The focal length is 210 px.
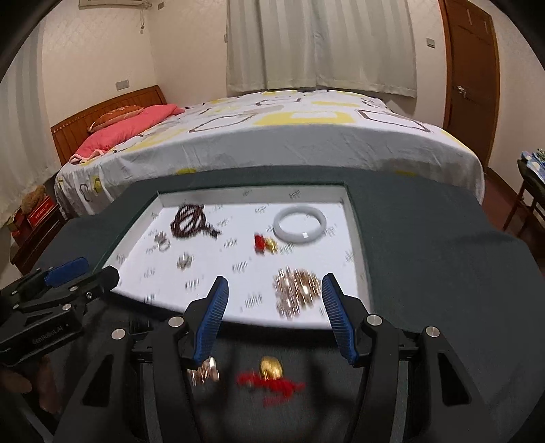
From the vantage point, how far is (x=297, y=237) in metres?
0.25

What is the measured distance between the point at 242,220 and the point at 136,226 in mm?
181

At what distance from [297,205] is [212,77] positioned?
1.96m

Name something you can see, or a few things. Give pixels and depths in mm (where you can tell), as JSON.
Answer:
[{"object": "gold-red charm", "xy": [271, 373], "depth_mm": 136}, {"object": "low cabinet", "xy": [34, 225]}, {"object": "white bangle", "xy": [300, 223]}, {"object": "red-gold charm", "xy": [266, 243], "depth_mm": 250}, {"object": "dark red bead string", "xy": [191, 222]}, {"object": "white-lined tray", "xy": [356, 239], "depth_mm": 217}]

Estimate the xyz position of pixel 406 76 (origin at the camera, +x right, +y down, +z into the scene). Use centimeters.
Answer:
(108.4, -125.5, 112.4)

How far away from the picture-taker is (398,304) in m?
0.17

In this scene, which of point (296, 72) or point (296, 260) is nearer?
point (296, 260)

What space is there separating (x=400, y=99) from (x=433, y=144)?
59.49 inches

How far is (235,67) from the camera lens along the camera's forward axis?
1402mm

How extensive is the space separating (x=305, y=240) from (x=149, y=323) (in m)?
0.20

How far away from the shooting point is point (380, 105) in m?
1.05

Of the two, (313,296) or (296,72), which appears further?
(296,72)

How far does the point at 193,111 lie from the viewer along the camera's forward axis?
123.4cm

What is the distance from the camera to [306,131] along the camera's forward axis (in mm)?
430

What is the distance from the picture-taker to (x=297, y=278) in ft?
0.66

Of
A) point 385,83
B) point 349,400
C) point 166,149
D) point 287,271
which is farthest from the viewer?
point 385,83

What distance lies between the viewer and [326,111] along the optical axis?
0.57 m

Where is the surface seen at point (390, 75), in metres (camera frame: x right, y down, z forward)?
(0.934, -1.243, 1.155)
